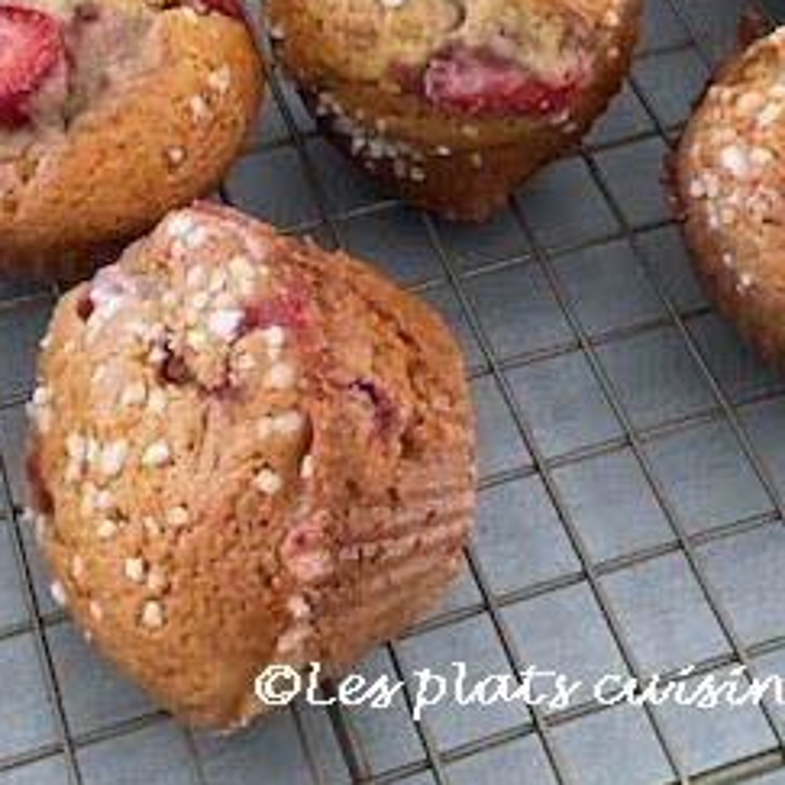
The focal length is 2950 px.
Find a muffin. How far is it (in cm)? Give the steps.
Pixel: (243, 463)
Endpoints: (230, 728), (256, 224)
Size in the image = sqrt((256 - 230)^2 + (728 - 224)^2) = 505 px
Real size ≈ 7.2 cm
Depth = focal length * real size / size in the image = 2950 * 7.2 / 505 = 42.1 cm
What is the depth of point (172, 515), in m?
0.41
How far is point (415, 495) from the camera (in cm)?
42.3
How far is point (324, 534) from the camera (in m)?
0.41
